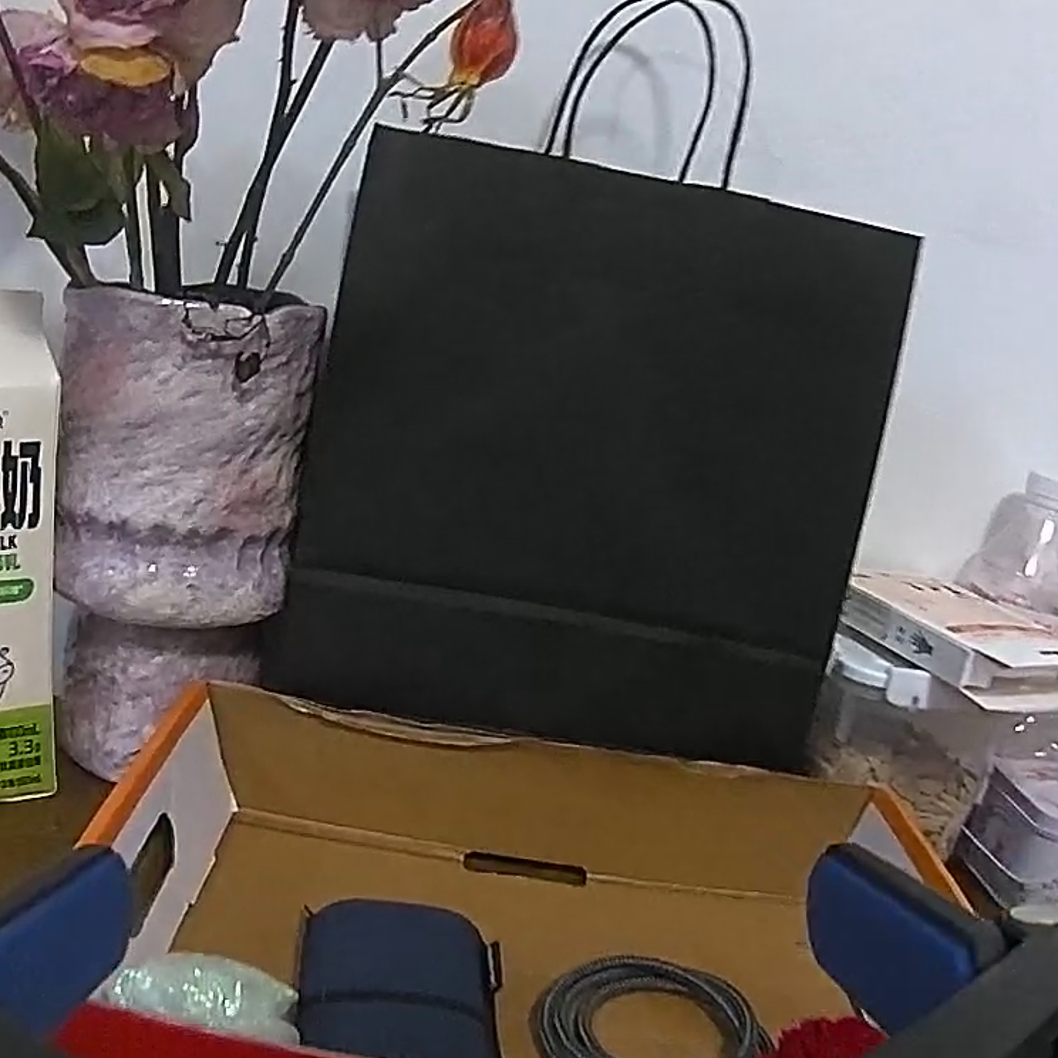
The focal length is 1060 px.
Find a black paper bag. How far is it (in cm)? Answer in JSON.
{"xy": [599, 417], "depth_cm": 46.0}
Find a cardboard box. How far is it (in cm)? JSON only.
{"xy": [259, 809], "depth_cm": 49.2}
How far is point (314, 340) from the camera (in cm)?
46.9
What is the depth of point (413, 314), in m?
0.45
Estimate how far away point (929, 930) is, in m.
0.10
